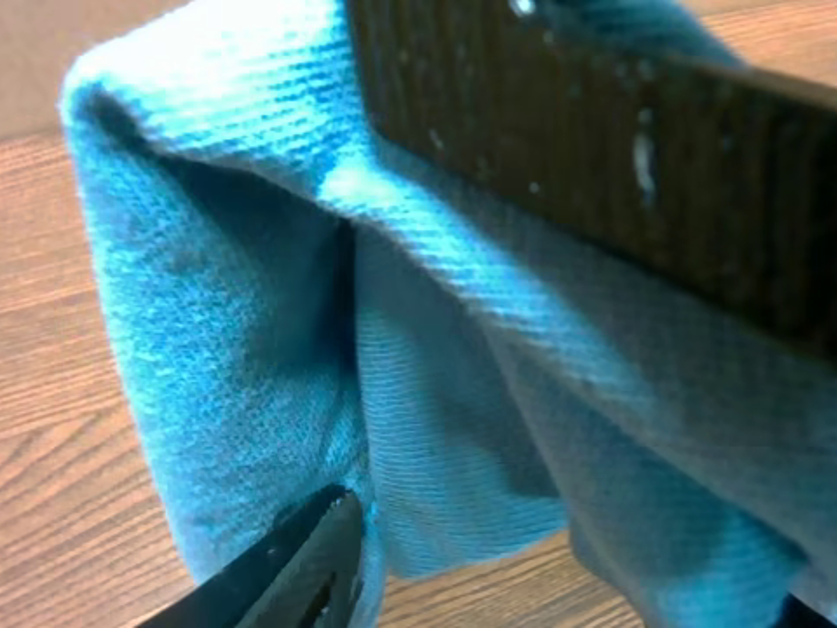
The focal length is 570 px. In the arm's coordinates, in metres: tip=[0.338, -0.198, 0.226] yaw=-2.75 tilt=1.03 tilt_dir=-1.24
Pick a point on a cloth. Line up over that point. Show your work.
Cloth: pixel (285, 351)
Spot straight below the gripper: (449, 623)
Gap right in the image ≈ -0.030 m
Gap up in the image ≈ 0.010 m
Image right, in the arm's axes = (cos(yaw), sin(yaw)) = (cos(-2.75), sin(-2.75)) = (-0.924, -0.382)
Image up, in the arm's axes = (-sin(yaw), cos(yaw)) = (0.382, -0.924)
Move = gap right × image right + gap up × image up = -0.030 × (-0.924, -0.382) + 0.010 × (0.382, -0.924) = (0.032, 0.002) m
Goal = tip + move = (0.338, -0.198) + (0.032, 0.002) = (0.370, -0.196) m
Length of the move = √(0.032² + 0.002²) = 0.032 m
Already lined up (within 0.02 m)? 0.032 ≥ 0.02, so no
